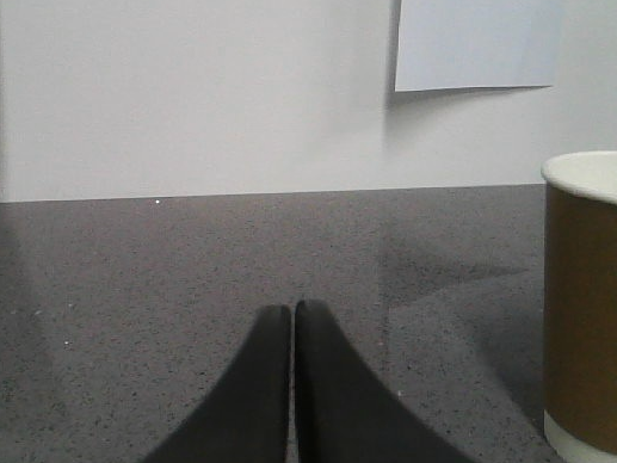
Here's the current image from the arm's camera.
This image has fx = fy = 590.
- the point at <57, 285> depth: 17 in
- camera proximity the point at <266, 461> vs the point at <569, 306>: the point at <266, 461>
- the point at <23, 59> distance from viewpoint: 24 in
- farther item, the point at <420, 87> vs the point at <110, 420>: the point at <420, 87>
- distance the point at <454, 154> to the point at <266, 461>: 25 in
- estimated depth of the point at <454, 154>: 26 in
